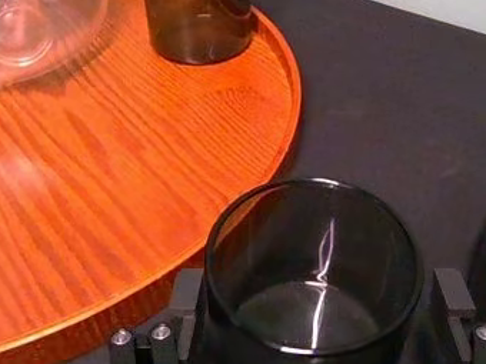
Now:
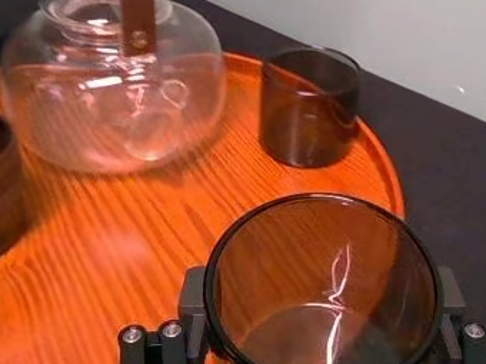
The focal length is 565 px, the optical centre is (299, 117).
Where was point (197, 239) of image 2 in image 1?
[82, 146]
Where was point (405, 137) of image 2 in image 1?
[310, 29]
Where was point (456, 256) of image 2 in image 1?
[360, 133]
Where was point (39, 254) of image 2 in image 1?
out of view
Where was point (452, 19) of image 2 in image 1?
out of view
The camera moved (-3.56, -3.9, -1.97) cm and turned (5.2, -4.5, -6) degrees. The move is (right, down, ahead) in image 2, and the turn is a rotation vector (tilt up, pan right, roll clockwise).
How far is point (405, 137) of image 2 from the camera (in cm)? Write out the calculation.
In image 1: (310, 29)
Lens distortion: small
With the camera's turn undone = (310, 29) rotated by (-5.2, 4.5, 6) degrees = (361, 84)
Shift in y = 84 - 137 = -53 px
Pixels from centre = 84 - 117 = -33 px
Depth = (focal length * move down - pixels from centre * move ahead) / shift = (565 * (-3.9) - (-33) * (-1.97)) / (-53) = (-2203.5 - 65.01) / (-53) = -2268.51 / (-53) = 42.8 cm
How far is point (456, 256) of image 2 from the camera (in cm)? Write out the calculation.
In image 1: (360, 133)
Lens distortion: small
With the camera's turn undone = (360, 133) rotated by (-5.2, 4.5, 6) degrees = (401, 194)
Shift in y = 194 - 256 = -62 px
Pixels from centre = 194 - 117 = 77 px
Depth = (focal length * move down - pixels from centre * move ahead) / shift = (565 * (-3.9) - 77 * (-1.97)) / (-62) = (-2203.5 - (-151.69)) / (-62) = -2051.81 / (-62) = 33.1 cm
